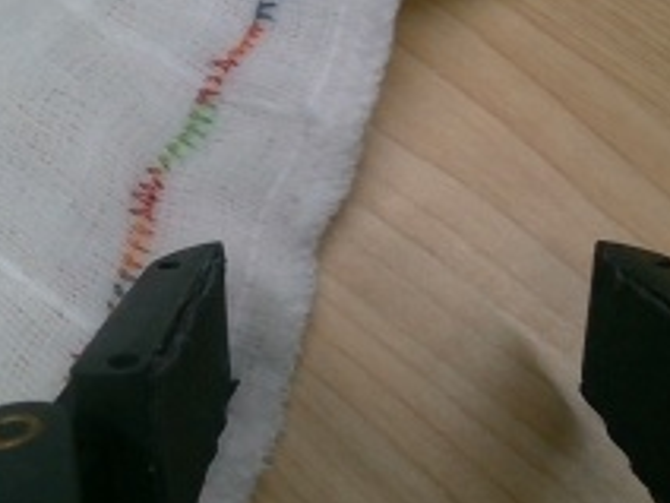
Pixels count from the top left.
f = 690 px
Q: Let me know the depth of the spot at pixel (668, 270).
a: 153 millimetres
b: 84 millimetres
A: b: 84 millimetres
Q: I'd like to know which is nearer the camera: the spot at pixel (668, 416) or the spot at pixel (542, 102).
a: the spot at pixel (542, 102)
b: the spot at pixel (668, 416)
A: b: the spot at pixel (668, 416)
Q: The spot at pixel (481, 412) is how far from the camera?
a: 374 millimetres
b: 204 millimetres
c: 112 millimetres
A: c: 112 millimetres
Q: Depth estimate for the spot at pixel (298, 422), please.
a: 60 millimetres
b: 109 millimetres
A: b: 109 millimetres
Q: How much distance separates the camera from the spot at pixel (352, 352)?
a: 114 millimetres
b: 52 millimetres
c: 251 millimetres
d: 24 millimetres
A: a: 114 millimetres
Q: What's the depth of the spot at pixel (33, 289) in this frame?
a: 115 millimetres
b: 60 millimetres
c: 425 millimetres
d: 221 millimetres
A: a: 115 millimetres
